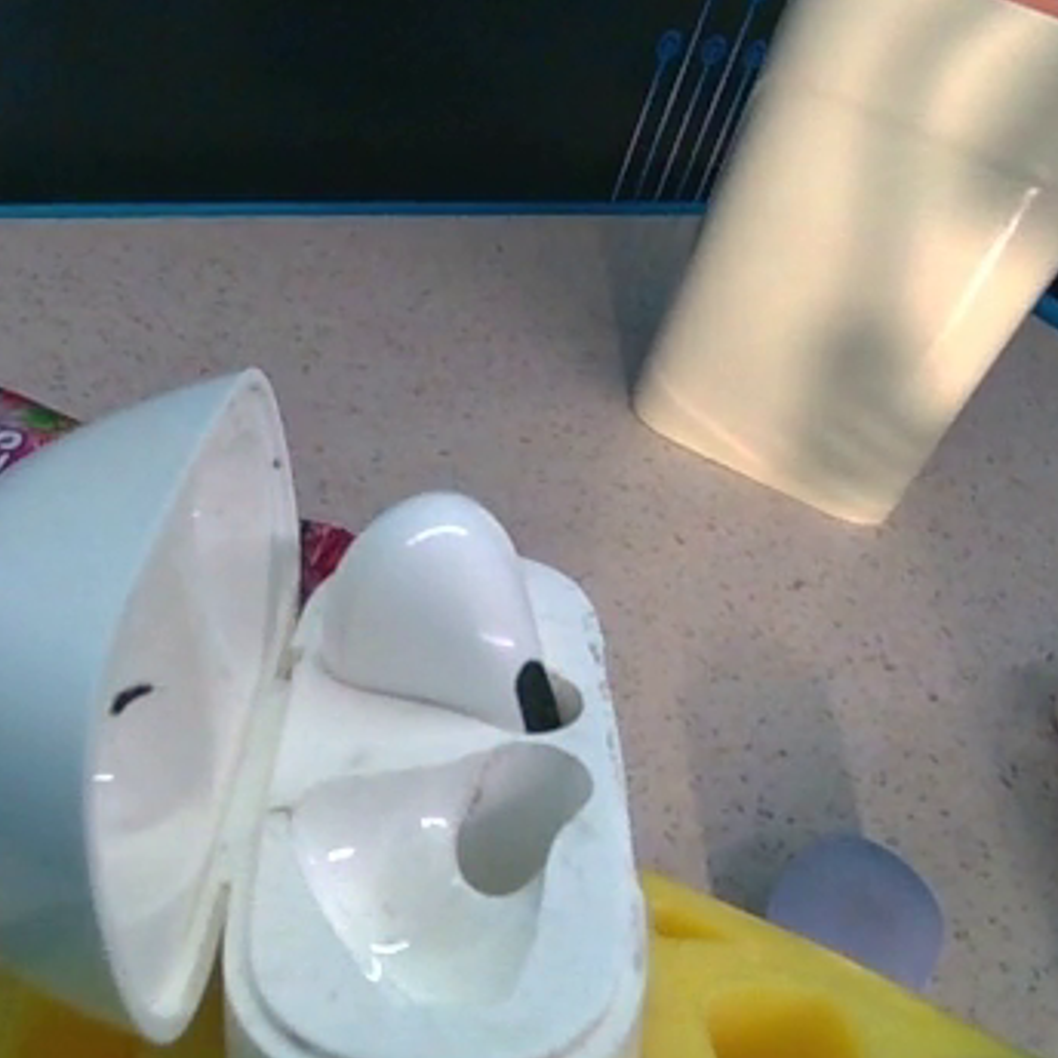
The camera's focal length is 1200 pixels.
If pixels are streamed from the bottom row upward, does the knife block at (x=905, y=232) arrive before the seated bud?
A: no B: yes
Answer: A
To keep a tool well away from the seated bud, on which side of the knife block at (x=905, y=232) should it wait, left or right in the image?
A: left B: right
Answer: B
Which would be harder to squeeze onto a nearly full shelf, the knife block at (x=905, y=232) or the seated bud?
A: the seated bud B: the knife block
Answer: B
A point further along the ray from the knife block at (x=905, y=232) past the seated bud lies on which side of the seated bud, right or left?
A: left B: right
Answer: A
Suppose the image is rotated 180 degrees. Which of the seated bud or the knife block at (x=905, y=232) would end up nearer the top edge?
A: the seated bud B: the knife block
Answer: A
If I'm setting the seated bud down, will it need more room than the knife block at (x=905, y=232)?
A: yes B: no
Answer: B
